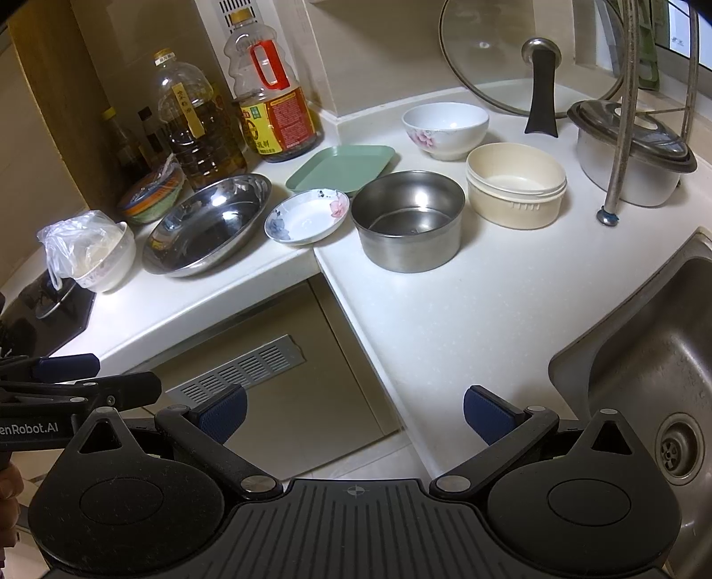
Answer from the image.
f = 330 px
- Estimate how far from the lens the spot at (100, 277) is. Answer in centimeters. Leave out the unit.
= 39.6
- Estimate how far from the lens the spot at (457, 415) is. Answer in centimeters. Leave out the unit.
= 22.0
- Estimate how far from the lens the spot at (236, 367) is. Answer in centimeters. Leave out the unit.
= 48.6
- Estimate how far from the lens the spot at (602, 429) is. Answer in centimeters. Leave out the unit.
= 6.7
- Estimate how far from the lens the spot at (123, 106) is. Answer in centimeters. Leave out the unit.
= 55.3
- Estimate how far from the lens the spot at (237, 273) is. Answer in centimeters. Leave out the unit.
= 37.2
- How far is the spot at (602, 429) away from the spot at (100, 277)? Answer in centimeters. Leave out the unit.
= 55.8
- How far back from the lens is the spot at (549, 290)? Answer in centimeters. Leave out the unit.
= 26.3
